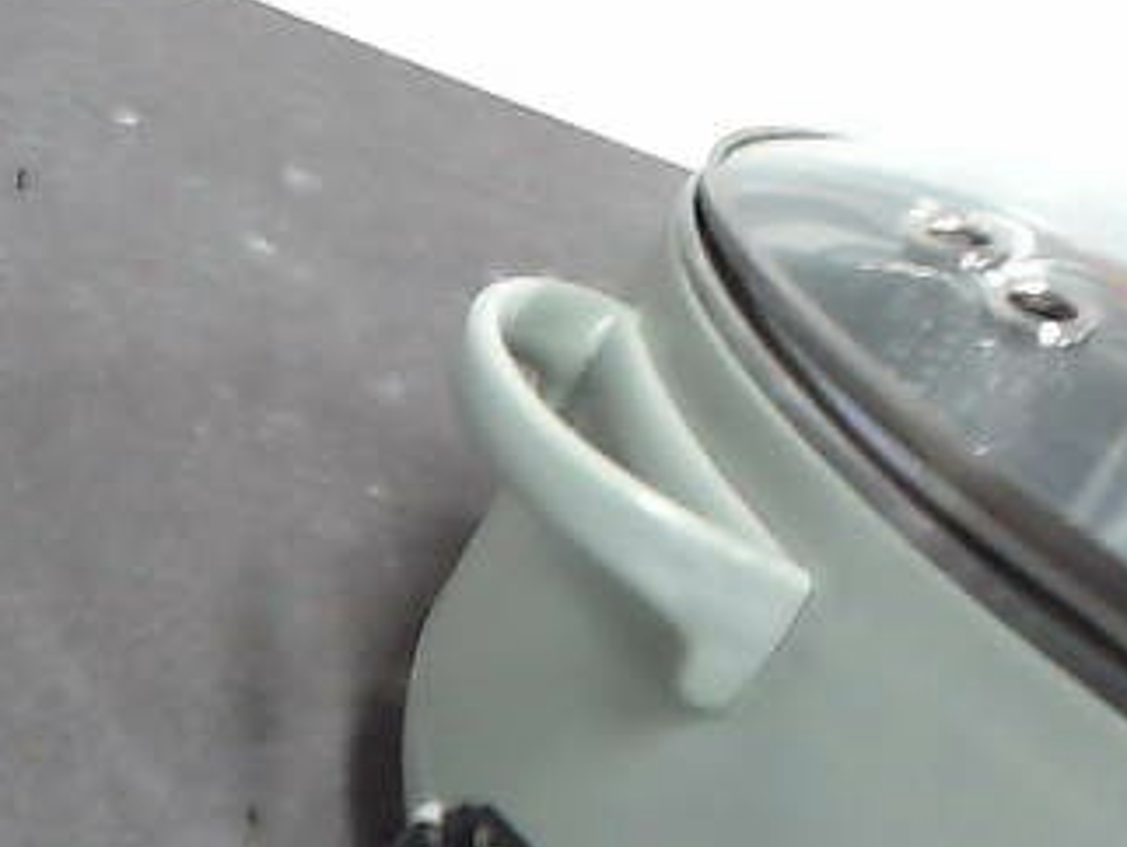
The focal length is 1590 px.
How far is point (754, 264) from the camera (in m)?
0.232
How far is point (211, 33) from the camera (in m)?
0.662
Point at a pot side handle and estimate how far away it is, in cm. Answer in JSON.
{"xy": [708, 575], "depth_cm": 20.2}
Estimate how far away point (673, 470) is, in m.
0.222
